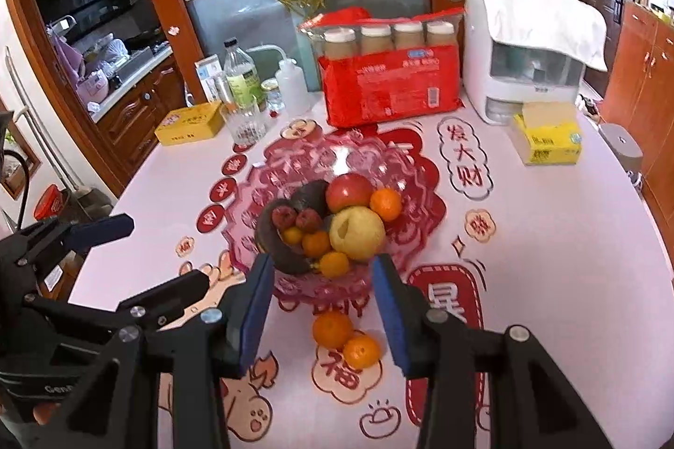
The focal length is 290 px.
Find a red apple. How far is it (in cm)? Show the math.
Position in the image: (349, 190)
Endpoints: (325, 196), (372, 186)
Size in pixels = √((372 − 325)² + (196 − 186)²) = 48 px
Actual size ≈ 6.6 cm
Distance from the camera = focal length × actual size / size in pixels = 290 × 6.6 / 48 = 39.9 cm
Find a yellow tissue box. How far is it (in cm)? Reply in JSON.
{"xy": [198, 122], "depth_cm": 63.1}
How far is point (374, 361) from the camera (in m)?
0.260
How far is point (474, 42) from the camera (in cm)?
44.8
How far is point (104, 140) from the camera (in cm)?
107.0
